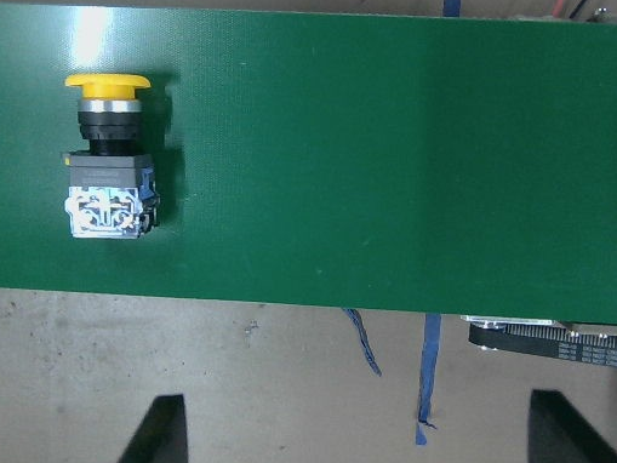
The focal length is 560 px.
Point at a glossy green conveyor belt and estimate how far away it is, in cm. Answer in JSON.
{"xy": [389, 163], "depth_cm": 29.0}
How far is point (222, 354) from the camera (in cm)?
37.4
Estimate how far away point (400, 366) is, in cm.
37.1
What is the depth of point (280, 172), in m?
0.292
